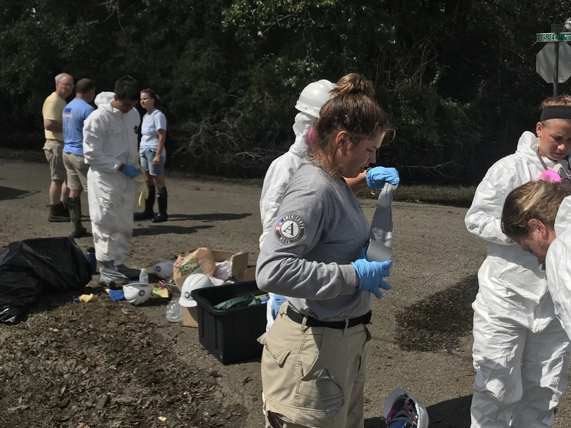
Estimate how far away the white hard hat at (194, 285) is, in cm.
560.5
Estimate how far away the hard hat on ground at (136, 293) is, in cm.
605.1
